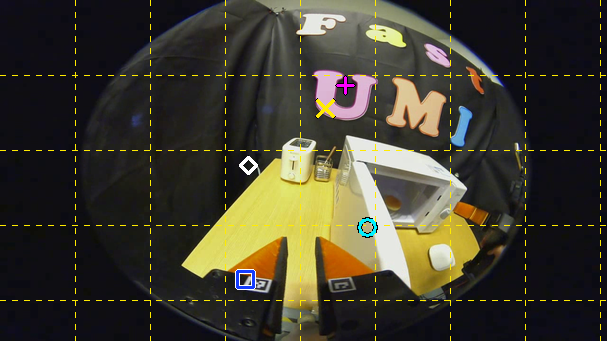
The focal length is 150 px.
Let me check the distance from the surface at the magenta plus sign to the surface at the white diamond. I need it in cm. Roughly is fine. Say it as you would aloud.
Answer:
seventy-two centimetres
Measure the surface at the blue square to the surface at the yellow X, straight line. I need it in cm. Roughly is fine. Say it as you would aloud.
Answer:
seventy-eight centimetres
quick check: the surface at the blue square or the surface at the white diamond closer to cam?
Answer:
the surface at the blue square
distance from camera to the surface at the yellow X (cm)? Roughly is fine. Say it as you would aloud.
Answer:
sixty-nine centimetres
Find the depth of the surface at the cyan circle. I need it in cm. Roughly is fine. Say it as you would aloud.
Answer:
fifteen centimetres
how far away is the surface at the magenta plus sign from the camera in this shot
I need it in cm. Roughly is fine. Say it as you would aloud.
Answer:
sixty centimetres
